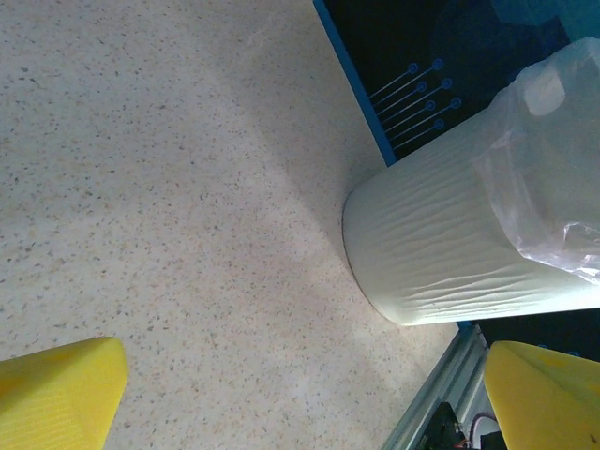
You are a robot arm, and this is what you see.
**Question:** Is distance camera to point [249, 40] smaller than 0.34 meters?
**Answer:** no

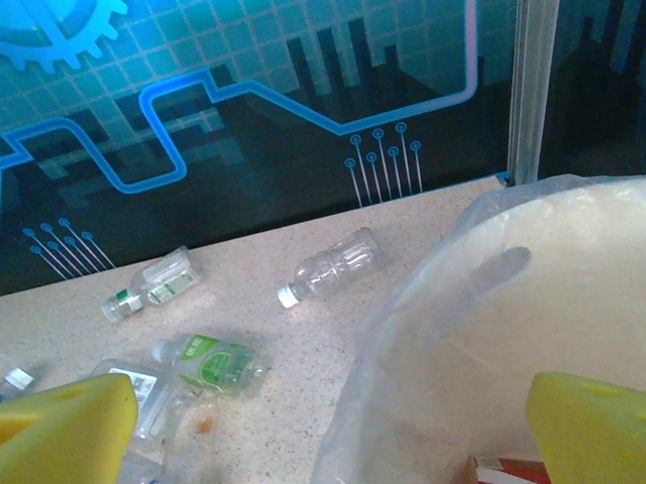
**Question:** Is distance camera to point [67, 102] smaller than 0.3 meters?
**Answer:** no

